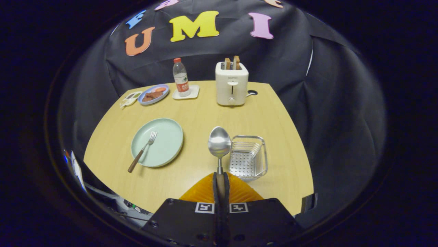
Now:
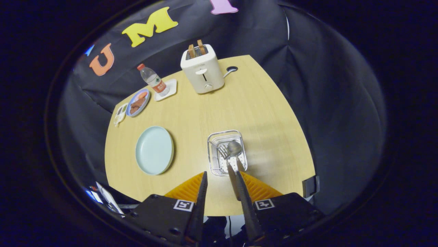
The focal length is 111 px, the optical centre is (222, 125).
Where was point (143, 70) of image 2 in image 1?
[177, 65]
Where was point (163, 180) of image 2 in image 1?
[156, 174]
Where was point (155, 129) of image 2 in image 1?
[167, 122]
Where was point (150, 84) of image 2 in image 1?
[176, 80]
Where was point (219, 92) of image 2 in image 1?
[239, 108]
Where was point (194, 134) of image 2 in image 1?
[206, 138]
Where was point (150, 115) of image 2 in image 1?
[163, 109]
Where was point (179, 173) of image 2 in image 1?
[178, 172]
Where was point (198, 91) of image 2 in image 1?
[219, 102]
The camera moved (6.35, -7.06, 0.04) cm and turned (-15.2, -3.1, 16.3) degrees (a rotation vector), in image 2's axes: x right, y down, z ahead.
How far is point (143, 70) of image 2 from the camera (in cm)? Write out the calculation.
In image 1: (177, 65)
Lens distortion: too large to triangulate
Depth by eye ≈ 31.2 cm
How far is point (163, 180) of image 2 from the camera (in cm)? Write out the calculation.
In image 1: (156, 174)
Lens distortion: too large to triangulate
Depth by eye ≈ 29.8 cm
